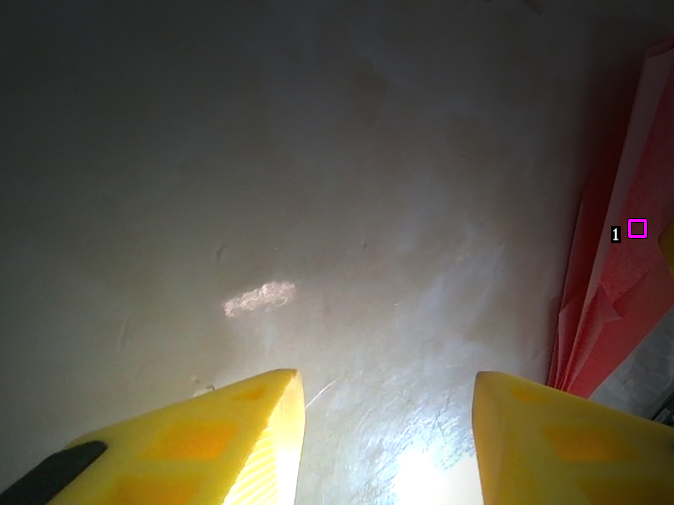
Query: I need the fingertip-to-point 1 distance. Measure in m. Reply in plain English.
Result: It measures 0.158 m.
